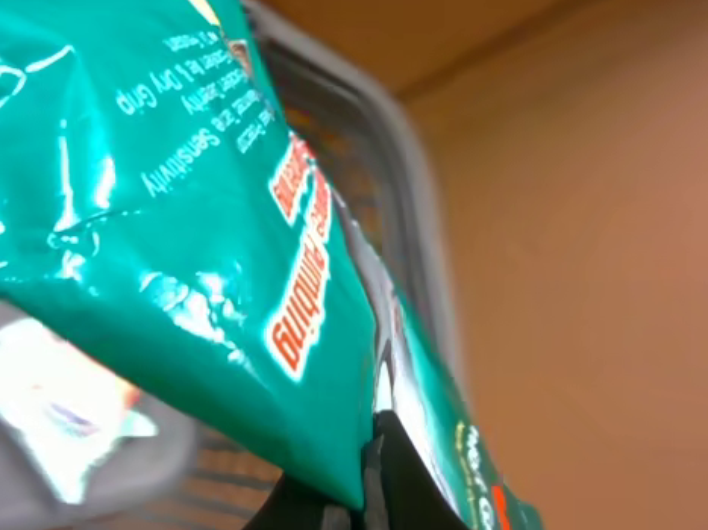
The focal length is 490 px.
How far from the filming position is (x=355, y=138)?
0.360 m

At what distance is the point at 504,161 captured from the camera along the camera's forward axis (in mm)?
622

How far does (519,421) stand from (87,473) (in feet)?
1.494

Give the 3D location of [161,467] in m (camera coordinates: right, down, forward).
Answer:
(-0.157, 0.165, 0.402)

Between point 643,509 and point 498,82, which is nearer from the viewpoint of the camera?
point 643,509

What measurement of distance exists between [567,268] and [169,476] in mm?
460

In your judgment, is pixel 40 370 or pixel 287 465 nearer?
pixel 287 465

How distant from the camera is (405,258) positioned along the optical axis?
343 millimetres

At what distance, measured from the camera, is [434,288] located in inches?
13.04

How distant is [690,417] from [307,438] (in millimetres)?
546

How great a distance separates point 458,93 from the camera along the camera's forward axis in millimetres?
671

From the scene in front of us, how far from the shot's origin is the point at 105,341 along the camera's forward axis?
0.055 meters

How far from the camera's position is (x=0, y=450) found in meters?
0.327

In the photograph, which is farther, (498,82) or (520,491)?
(498,82)

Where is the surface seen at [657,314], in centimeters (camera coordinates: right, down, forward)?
(31.4, 5.1, 50.2)

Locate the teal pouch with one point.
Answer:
(146,187)

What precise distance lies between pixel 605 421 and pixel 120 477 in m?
0.473

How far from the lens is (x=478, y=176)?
0.643 meters
